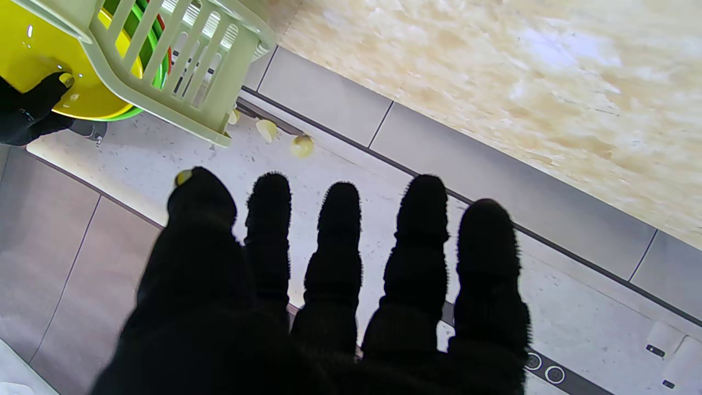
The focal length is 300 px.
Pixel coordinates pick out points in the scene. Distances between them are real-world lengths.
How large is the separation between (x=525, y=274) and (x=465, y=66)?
0.387 m

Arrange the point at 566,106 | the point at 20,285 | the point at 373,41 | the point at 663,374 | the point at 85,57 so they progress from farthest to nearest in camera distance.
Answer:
the point at 20,285 → the point at 663,374 → the point at 85,57 → the point at 373,41 → the point at 566,106

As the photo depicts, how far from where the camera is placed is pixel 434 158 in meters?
0.521

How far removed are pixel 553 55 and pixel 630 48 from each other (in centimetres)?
4.7

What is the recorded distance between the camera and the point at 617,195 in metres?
0.399

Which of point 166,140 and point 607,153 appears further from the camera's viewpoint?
point 166,140

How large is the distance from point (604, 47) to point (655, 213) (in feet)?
1.125

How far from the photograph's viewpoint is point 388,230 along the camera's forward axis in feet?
1.767

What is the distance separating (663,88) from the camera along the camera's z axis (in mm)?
196

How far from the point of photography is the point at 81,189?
24.58 inches

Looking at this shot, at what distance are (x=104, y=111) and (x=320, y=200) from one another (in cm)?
33.7

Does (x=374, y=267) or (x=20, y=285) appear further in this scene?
(x=20, y=285)

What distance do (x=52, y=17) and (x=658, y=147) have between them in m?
0.504

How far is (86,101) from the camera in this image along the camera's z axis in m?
0.375

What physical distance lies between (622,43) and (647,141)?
5.20 inches

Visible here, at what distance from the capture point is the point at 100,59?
10.44 inches

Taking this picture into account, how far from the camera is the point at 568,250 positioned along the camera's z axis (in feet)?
1.636

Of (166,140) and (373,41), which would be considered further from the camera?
(166,140)

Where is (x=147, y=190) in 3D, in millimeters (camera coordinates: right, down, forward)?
(-379, -28, 607)

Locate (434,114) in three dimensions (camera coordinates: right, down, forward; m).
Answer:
(0.157, -0.141, 0.468)

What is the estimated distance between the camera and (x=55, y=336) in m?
0.672

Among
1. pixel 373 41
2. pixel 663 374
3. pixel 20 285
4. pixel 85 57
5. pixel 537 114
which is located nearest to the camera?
pixel 537 114

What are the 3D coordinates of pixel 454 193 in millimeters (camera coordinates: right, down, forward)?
(211, -20, 520)
